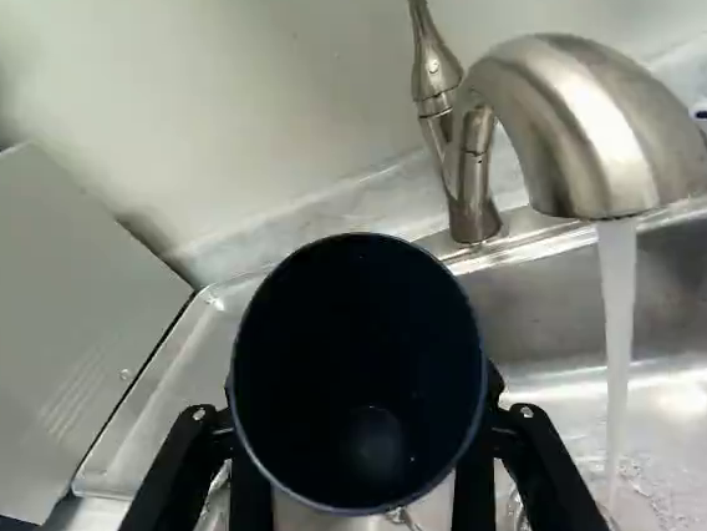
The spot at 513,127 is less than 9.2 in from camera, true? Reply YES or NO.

YES

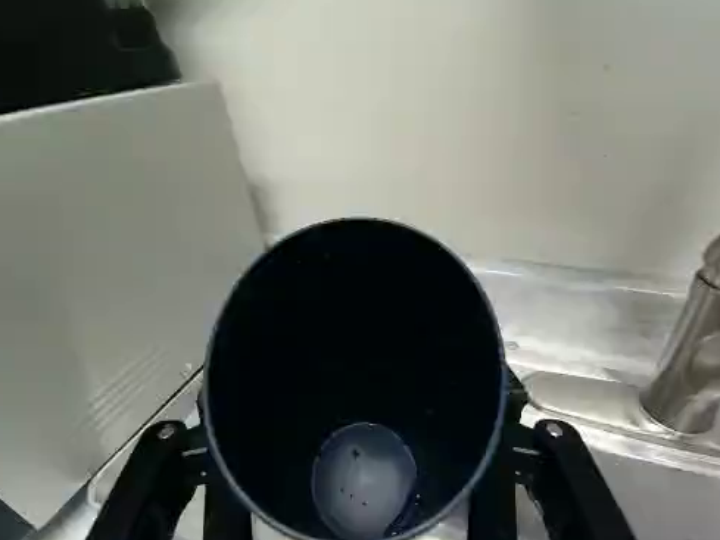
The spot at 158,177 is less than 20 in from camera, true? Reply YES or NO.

YES

